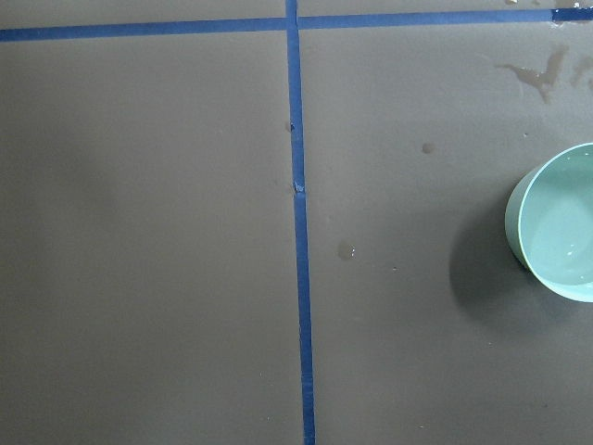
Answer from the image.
Q: Using depth, how far is the surface at (87, 42) from the surface at (117, 220), in cm? Return JSON.
A: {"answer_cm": 14.3}
Q: Based on this photo, what's the distance between the surface at (97, 23) and the surface at (196, 127), in cm? Return JSON.
A: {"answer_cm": 11.2}
Q: need distance the surface at (531, 415) to the surface at (18, 31)
Use cm. Return JSON.
A: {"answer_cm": 53.1}
Q: Find the distance between the surface at (18, 31) and the camera. Use cm. Return JSON.
A: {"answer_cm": 34.1}
Q: Along the viewing direction, how far away is the surface at (257, 322), in cm? Return JSON.
A: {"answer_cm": 36.0}
Q: Taking 85 centimetres as the threshold, is the surface at (97, 23) beyond it from the camera? Return JSON.
A: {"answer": false}
